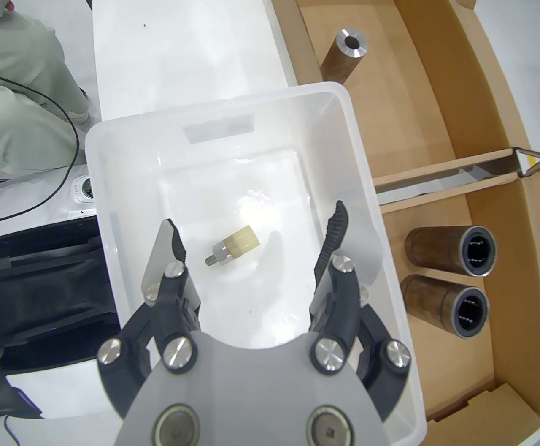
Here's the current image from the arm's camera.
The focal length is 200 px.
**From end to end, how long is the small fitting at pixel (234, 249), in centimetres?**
That's around 6.3 centimetres.

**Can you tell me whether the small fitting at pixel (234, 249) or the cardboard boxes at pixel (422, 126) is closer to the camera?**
Looks like the small fitting.

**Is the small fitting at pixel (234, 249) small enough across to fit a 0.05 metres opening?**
yes

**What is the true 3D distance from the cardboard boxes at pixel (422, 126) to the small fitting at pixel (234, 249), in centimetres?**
Close to 30.3 centimetres.

